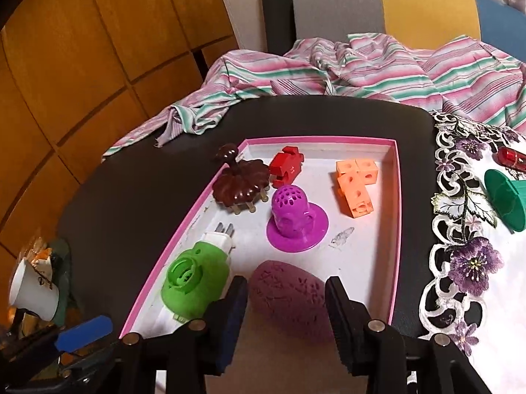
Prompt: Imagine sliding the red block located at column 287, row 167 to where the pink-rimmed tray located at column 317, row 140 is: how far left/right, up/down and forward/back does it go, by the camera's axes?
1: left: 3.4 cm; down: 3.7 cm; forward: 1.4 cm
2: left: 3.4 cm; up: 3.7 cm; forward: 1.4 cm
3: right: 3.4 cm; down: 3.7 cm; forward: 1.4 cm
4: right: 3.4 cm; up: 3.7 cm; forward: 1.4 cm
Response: 4: right: 3.4 cm; up: 3.7 cm; forward: 1.4 cm

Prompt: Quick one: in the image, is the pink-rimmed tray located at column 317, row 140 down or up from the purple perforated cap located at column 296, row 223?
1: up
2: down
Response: 1: up

